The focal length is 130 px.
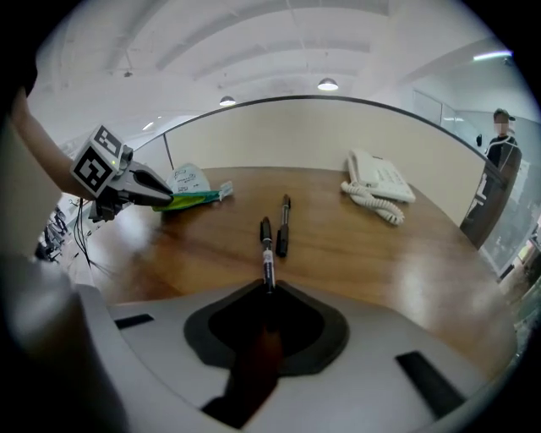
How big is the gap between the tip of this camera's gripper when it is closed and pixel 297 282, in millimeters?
35

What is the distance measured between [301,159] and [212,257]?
460mm

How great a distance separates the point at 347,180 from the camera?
1.143 feet

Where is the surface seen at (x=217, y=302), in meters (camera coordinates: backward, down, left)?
(-0.063, 0.050, 0.032)

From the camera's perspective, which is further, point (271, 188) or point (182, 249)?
point (271, 188)

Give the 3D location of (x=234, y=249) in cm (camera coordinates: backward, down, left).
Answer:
(-15.7, 4.1, 4.9)

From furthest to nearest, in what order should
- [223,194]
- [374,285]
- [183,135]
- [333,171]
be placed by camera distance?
[183,135]
[333,171]
[223,194]
[374,285]

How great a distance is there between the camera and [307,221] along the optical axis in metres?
0.196

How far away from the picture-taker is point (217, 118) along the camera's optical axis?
457mm

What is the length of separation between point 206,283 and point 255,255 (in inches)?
2.47

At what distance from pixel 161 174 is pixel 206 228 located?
994 mm

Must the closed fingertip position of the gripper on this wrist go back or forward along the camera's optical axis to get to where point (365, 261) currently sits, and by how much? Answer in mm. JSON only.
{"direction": "forward", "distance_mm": 19}

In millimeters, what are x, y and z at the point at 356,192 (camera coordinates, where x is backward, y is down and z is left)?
(-226, -49, -167)

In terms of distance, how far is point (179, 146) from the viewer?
0.588 m

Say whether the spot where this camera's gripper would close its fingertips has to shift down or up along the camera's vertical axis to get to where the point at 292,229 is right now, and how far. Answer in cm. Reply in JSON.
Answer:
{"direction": "up", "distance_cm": 3.4}

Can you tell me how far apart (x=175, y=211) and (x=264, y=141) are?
410 millimetres

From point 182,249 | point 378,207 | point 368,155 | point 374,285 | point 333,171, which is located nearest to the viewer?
point 374,285

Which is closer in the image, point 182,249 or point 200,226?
point 182,249

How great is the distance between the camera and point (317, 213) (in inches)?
8.38

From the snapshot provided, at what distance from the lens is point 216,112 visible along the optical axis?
44.2 centimetres

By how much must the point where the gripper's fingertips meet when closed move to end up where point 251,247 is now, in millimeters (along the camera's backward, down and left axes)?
(-52, -14, 20)

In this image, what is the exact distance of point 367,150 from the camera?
1.201 ft

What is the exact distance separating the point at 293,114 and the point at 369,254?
0.487 m

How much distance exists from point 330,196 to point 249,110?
457 mm

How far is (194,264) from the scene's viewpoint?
0.137 metres

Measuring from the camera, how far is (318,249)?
0.149 meters

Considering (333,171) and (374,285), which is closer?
(374,285)
